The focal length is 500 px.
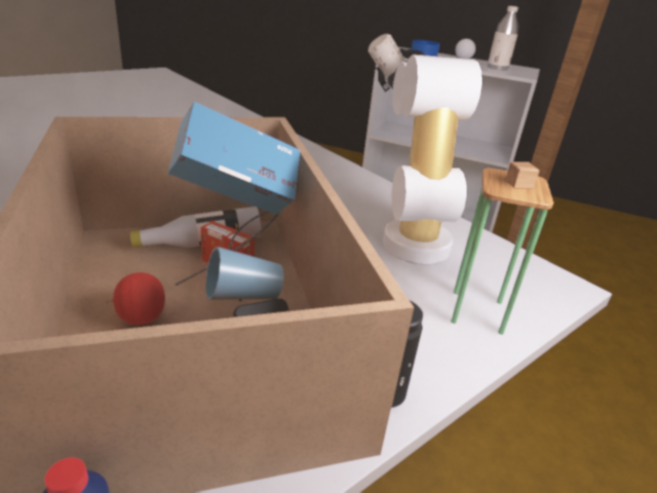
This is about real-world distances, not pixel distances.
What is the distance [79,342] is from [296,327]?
0.176 m

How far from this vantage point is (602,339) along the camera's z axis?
184.0 cm

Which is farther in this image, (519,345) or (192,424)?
(519,345)

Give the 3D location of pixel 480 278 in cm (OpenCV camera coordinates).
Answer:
(28.8, 6.1, 93.8)

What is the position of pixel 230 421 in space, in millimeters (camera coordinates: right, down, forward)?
(-96, 171, 485)

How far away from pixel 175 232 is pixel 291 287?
0.774ft

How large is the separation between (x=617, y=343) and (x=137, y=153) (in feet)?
5.798

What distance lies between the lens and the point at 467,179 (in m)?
1.982

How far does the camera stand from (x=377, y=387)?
20.50 inches

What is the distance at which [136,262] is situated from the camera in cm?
87.7

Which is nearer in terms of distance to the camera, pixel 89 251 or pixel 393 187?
pixel 89 251

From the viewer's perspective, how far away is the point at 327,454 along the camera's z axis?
0.557m

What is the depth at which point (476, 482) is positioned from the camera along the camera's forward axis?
128.4cm

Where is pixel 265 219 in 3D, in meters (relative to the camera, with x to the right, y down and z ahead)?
(-0.133, -0.058, 1.050)

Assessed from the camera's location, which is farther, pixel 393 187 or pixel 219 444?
pixel 393 187

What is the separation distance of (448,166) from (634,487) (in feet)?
3.475

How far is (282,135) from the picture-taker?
926 mm

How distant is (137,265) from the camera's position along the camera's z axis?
2.850ft

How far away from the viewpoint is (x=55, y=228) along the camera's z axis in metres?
0.742

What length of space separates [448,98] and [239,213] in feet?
1.399

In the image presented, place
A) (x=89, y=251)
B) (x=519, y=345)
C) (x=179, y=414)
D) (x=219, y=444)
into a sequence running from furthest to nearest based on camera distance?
1. (x=89, y=251)
2. (x=519, y=345)
3. (x=219, y=444)
4. (x=179, y=414)

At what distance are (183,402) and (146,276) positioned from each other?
0.309 meters

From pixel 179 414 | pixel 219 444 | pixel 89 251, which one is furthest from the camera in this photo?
pixel 89 251
